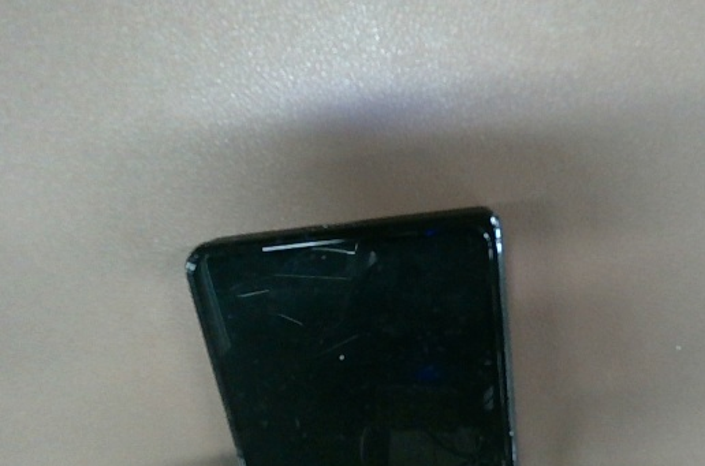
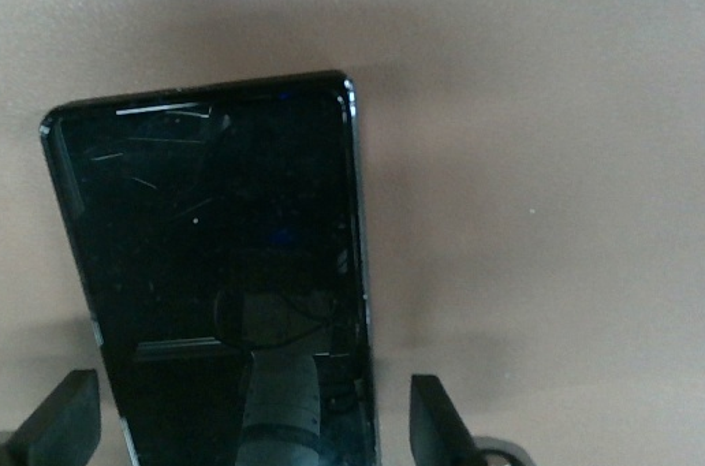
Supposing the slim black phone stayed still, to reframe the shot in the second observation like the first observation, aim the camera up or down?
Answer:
up
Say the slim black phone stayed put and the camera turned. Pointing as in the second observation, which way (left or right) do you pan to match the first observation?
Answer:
left
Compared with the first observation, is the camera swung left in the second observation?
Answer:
no
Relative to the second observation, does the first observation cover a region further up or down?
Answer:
up
